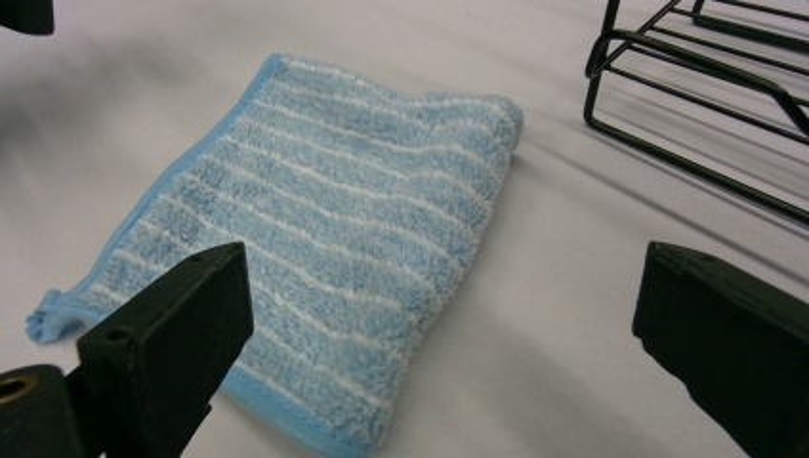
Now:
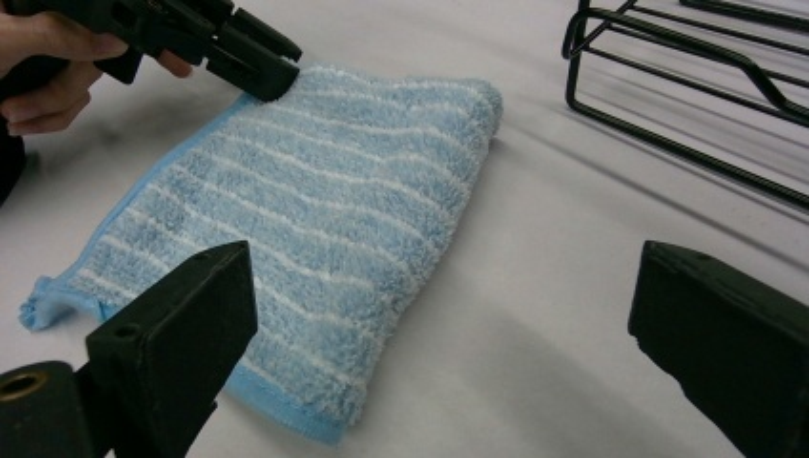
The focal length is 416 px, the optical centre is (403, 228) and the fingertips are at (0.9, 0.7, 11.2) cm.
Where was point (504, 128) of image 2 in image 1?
[523, 144]
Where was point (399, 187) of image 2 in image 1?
[424, 205]
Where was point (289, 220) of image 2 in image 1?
[308, 234]
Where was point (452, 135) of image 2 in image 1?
[476, 152]
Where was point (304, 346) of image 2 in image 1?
[330, 366]
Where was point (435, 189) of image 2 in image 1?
[460, 207]
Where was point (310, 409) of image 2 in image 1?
[340, 433]
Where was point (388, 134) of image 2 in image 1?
[412, 153]
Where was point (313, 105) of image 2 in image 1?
[327, 111]
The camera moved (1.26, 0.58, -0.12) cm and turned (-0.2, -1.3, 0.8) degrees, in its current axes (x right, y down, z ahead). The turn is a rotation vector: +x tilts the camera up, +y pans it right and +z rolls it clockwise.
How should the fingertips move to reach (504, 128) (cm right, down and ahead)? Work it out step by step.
Same point in image 1: (523, 144)
Lens distortion: small
With the camera's turn undone = (523, 144) rotated by (0.2, 1.3, -0.8) degrees = (532, 140)
Parallax in x = 532 - 504 = 28 px
Pixels from centre = 532 - 403 = 129 px
Depth = (focal length · move right - pixels from centre · move ahead) / parallax = (416 · 1.26 - 129 · (-0.12)) / 28 = (524.16 - (-15.48)) / 28 = 539.64 / 28 = 19.3 cm
Right of the camera = (x - centre x) · depth / focal length = (504 - 403) · 19.3 / 416 = 4.7 cm
Down from the camera = (y - centre y) · depth / focal length = (128 - 228) · 19.3 / 416 = -4.6 cm
From the fingertips = (right, down, depth) - fingertips = (4.7, -4.6, 19.3) - (0.9, 0.7, 11.2) = (3.8, -5.3, 8.1) cm
Between the fingers? no
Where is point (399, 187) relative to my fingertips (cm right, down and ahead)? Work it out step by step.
Same point in image 1: (424, 205)
Lens distortion: small
With the camera's turn undone = (424, 205) rotated by (0.2, 1.3, -0.8) degrees = (433, 203)
Parallax in x = 433 - 399 = 34 px
Pixels from centre = 433 - 403 = 30 px
Depth = (focal length · move right - pixels from centre · move ahead) / parallax = (416 · 1.26 - 30 · (-0.12)) / 34 = (524.16 - (-3.6)) / 34 = 527.76 / 34 = 15.5 cm
Right of the camera = (x - centre x) · depth / focal length = (399 - 403) · 15.5 / 416 = -0.1 cm
Down from the camera = (y - centre y) · depth / focal length = (187 - 228) · 15.5 / 416 = -1.5 cm
From the fingertips = (right, down, depth) - fingertips = (-0.1, -1.5, 15.5) - (0.9, 0.7, 11.2) = (-1.0, -2.2, 4.3) cm
Between the fingers? no
